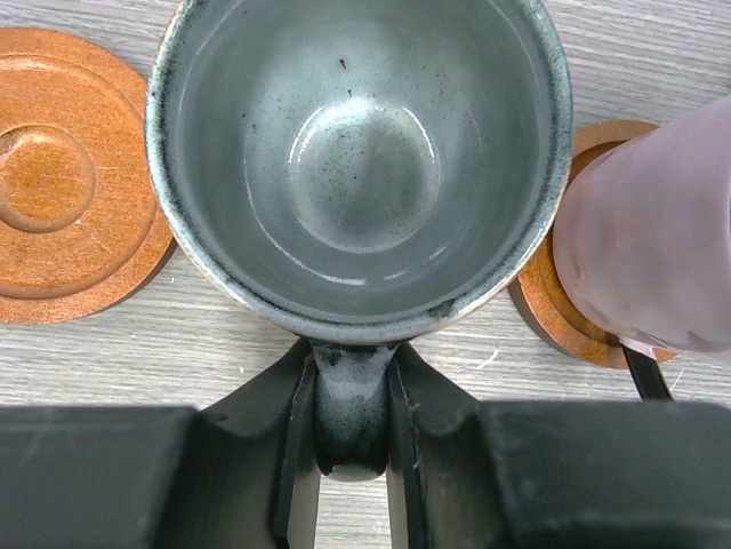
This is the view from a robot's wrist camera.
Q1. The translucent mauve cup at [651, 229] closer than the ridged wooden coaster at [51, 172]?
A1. yes

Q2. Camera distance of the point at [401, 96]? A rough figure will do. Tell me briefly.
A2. Estimated at 12 cm.

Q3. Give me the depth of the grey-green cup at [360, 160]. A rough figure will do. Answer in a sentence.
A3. The grey-green cup at [360, 160] sits about 13 cm away.

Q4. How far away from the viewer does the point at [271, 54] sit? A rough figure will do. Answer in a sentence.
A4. That's 11 cm.

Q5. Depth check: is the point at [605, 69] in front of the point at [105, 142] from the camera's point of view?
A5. no

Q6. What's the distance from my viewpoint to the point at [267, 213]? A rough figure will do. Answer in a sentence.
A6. I'd say 12 cm.

